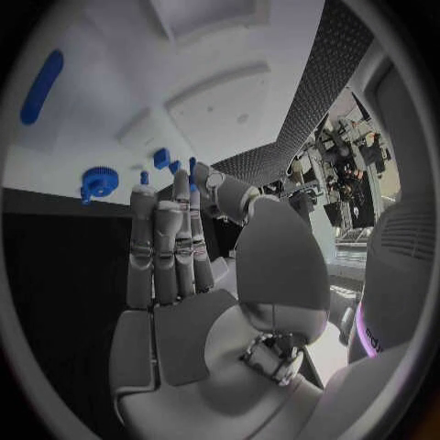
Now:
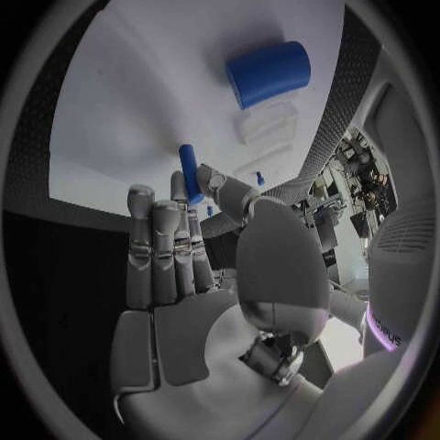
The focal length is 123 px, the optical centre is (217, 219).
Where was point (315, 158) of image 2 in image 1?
[302, 117]
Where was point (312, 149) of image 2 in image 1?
[298, 98]
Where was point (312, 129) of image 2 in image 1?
[301, 50]
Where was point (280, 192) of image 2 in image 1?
[251, 162]
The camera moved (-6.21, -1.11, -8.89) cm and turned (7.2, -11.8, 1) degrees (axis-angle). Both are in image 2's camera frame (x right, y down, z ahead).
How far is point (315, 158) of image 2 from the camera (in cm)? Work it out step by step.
Match in image 1: (302, 117)
Lens distortion: too large to triangulate
Depth ≈ 23.6 cm
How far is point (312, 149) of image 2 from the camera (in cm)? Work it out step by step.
Match in image 1: (298, 98)
Lens distortion: too large to triangulate
Depth ≈ 20.3 cm
